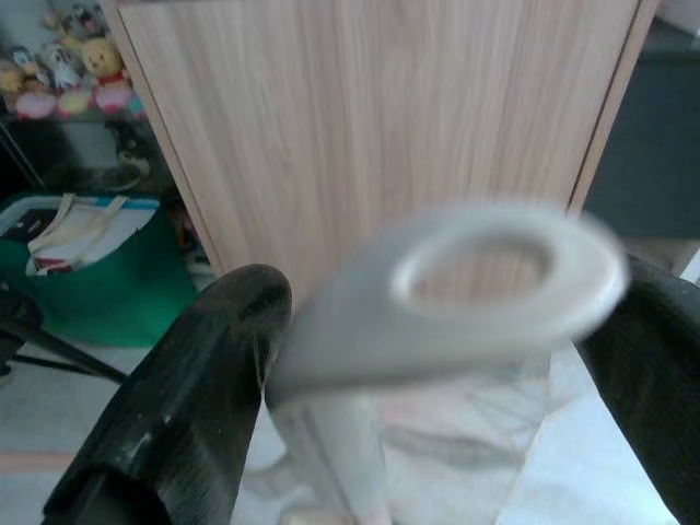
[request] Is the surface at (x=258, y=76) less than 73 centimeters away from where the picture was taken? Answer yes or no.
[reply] Yes.
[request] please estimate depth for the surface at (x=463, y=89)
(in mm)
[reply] 503 millimeters.
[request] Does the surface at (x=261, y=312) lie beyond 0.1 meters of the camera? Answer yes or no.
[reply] No.
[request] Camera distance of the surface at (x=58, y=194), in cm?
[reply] 99.5 centimeters.
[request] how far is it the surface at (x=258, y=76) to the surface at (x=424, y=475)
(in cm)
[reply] 67.7 centimeters.
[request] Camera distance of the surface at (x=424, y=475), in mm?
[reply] 760 millimeters.
